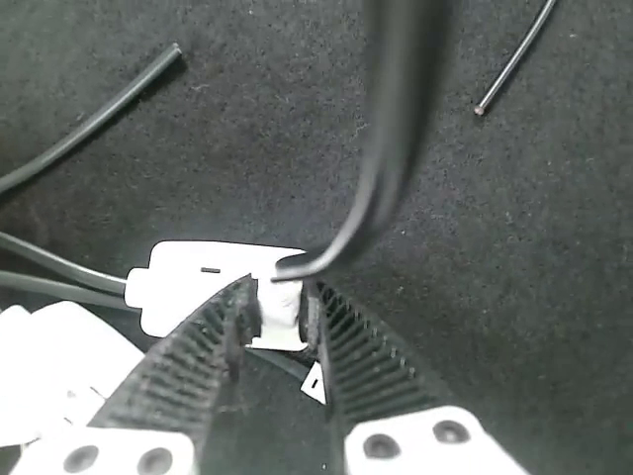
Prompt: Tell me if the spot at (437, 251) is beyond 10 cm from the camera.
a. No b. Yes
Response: b

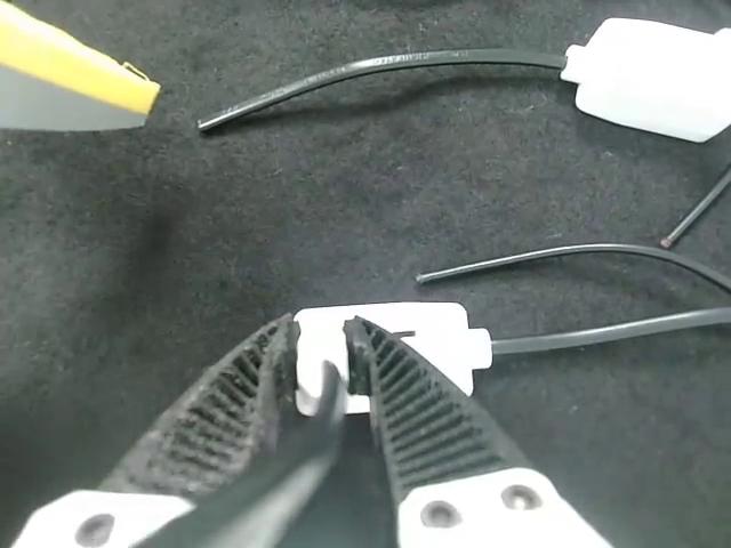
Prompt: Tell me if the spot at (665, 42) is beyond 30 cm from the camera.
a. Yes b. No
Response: b

